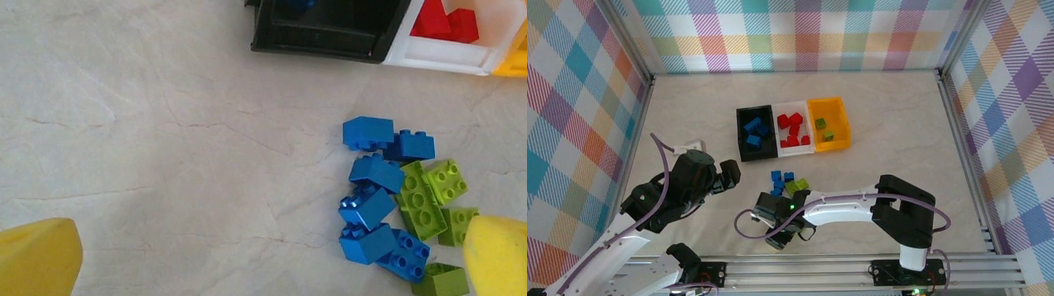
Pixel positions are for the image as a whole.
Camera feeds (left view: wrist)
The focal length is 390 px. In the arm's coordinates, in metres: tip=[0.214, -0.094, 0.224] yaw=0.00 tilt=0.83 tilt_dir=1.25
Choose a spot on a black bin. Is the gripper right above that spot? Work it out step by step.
Black bin: at (318, 43)
Going straight down, the gripper lands at: (176, 226)
Gap right in the picture ~ 0.101 m
Gap up in the picture ~ 0.143 m
Picture right, in the arm's axes = (cos(yaw), sin(yaw)) = (cos(0.00), sin(0.00)) = (1.000, 0.000)
Picture up, in the arm's axes = (-sin(yaw), cos(yaw)) = (0.000, 1.000)
Move = gap right * picture right + gap up * picture up = 0.101 * (1.000, 0.000) + 0.143 * (0.000, 1.000) = (0.101, 0.143) m
Goal = tip + move = (0.214, -0.094) + (0.101, 0.143) = (0.315, 0.049) m
Length of the move = sqrt(0.101**2 + 0.143**2) = 0.175 m
Lined up (within 0.02 m)? 0.175 >= 0.02, so no
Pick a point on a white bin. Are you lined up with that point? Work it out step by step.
White bin: at (441, 57)
Going straight down, the gripper lands at: (176, 226)
Gap right in the picture ~ 0.222 m
Gap up in the picture ~ 0.144 m
Picture right, in the arm's axes = (cos(yaw), sin(yaw)) = (cos(0.00), sin(0.00)) = (1.000, 0.000)
Picture up, in the arm's axes = (-sin(yaw), cos(yaw)) = (0.000, 1.000)
Move = gap right * picture right + gap up * picture up = 0.222 * (1.000, 0.000) + 0.144 * (0.000, 1.000) = (0.222, 0.144) m
Goal = tip + move = (0.214, -0.094) + (0.222, 0.144) = (0.436, 0.050) m
Length of the move = sqrt(0.222**2 + 0.144**2) = 0.265 m
Lined up (within 0.02 m)? 0.265 >= 0.02, so no
